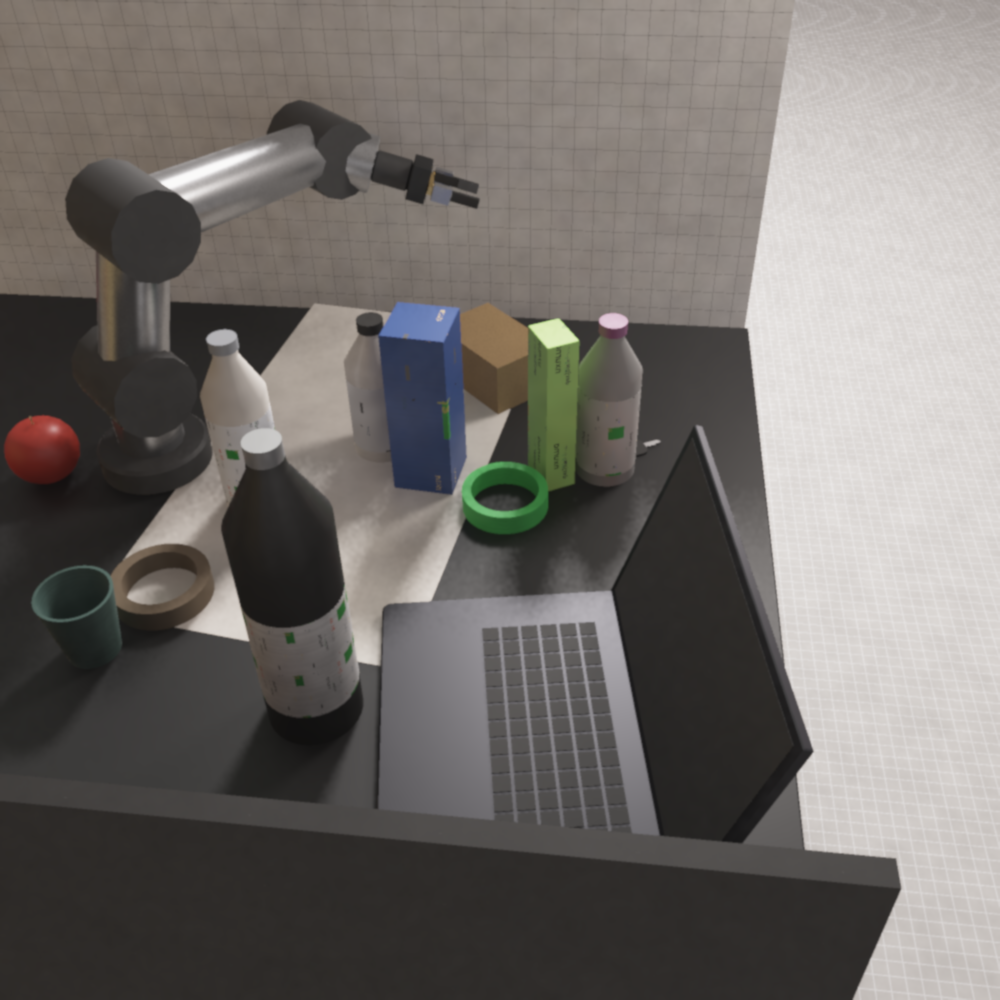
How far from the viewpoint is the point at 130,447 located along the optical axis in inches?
47.68

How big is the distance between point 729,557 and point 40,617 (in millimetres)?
620

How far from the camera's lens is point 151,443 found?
1.208 meters

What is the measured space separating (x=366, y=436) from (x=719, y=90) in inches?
25.65

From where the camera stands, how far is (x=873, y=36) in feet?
14.751

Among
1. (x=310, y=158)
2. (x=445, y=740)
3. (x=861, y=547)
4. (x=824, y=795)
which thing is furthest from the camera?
(x=861, y=547)

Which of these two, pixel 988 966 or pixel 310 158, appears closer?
pixel 310 158

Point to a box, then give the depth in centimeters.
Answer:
[552, 402], 113.7 centimeters

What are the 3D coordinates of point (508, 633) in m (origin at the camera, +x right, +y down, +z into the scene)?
(0.008, 0.130, 1.036)

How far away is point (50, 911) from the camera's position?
78.5 cm

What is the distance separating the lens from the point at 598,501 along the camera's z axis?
1.202 m

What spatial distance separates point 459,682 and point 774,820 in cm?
30.2

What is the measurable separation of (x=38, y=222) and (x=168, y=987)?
47.76 inches

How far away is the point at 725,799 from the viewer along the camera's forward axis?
770 mm

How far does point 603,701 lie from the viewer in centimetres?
97.1

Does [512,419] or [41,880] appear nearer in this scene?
[41,880]

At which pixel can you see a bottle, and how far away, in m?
[292,595], 0.832 m

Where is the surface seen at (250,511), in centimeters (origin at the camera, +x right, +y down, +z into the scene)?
(-18.7, 0.9, 79.8)

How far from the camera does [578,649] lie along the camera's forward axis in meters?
1.018
